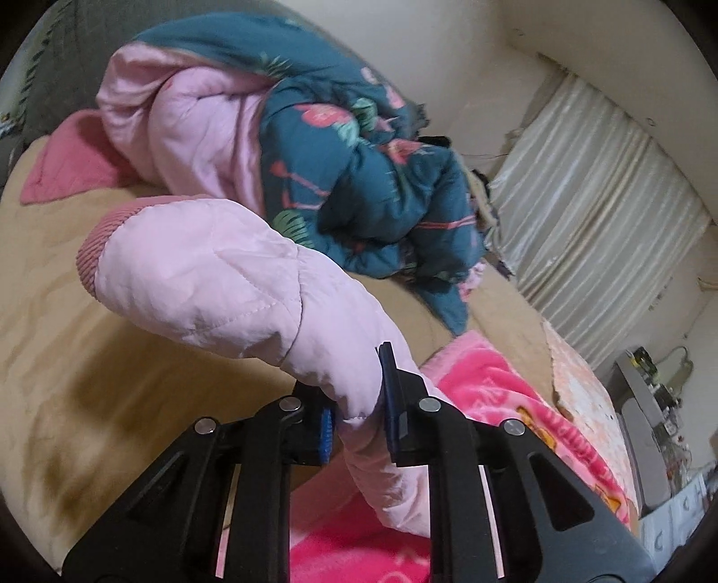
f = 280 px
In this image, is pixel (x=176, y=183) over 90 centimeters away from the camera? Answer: No
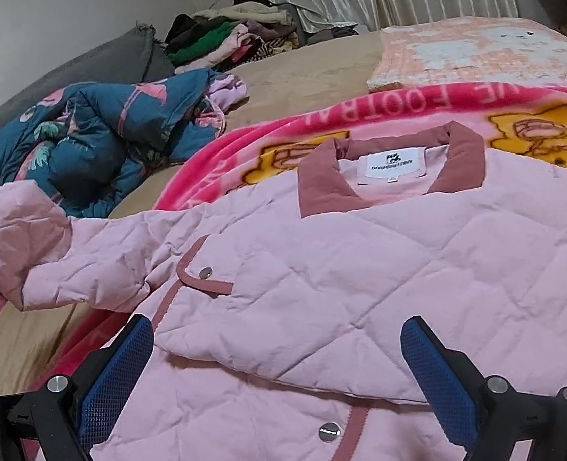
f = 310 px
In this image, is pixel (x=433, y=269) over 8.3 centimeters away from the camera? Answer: Yes
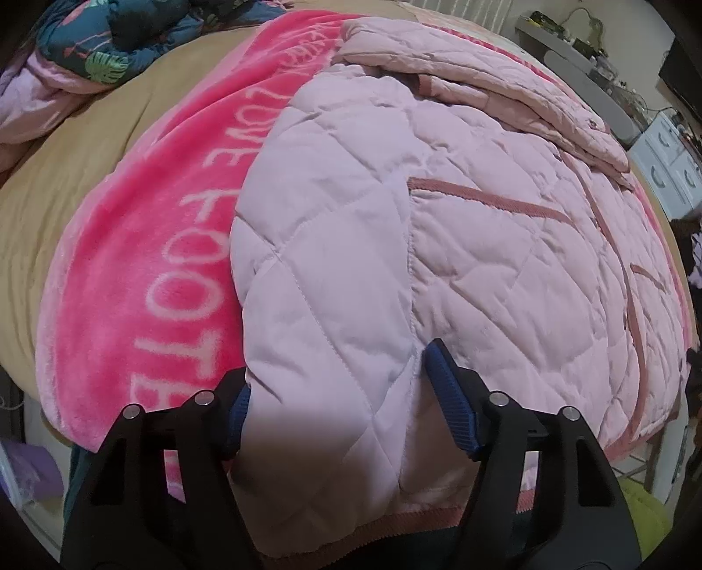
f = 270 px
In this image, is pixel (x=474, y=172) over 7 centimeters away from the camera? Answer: Yes
